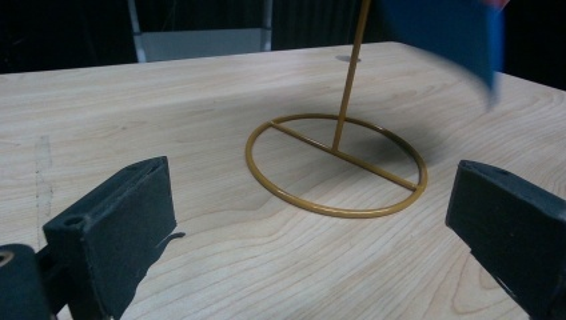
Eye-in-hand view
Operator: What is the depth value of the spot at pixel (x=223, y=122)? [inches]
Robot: 12.0 in
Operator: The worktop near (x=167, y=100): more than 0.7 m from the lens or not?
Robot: no
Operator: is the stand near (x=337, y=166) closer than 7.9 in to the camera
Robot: no
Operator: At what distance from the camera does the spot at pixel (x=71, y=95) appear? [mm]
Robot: 329 mm
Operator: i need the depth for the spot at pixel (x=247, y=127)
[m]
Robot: 0.299 m
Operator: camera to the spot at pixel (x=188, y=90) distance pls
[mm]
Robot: 369 mm
